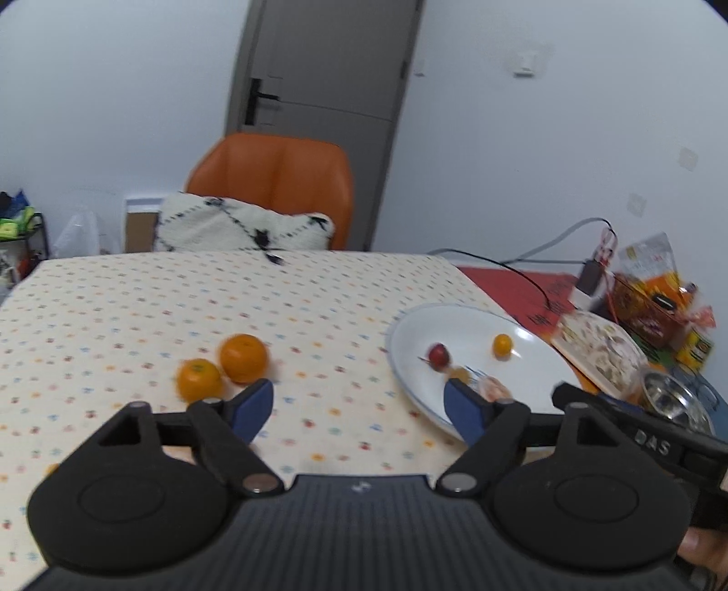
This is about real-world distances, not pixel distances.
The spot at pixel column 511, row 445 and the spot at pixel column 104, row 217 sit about 1891 millimetres from each other.
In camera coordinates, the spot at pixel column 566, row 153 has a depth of 809 millimetres.
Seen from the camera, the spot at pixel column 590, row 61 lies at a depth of 636 millimetres.
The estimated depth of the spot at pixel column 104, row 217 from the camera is 1322 millimetres.
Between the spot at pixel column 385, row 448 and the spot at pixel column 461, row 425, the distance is 140 millimetres.
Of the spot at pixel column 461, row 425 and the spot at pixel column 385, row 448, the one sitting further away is the spot at pixel column 385, row 448.
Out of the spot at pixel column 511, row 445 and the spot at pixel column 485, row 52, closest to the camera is the spot at pixel column 511, row 445.
